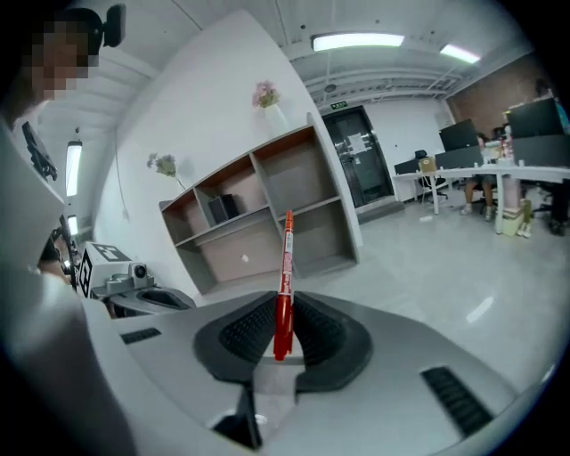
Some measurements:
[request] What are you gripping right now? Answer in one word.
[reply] Pen
[request] For the log: distance between the red pen @ (x=286, y=266) and the surface at (x=392, y=166)?
[reply] approx. 3.71m
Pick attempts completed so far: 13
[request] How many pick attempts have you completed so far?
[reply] 13 pick attempts
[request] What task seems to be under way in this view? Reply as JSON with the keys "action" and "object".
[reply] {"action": "holding up", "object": "red pen"}
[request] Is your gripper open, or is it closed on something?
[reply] It is closed on something held between its fingers.
